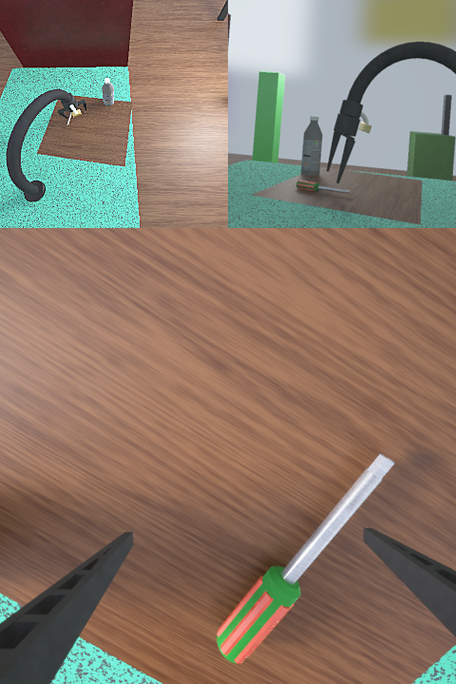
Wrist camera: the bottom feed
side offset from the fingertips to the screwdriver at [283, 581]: Right 2.2 centimetres.
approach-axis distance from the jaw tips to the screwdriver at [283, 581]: 2.4 centimetres.
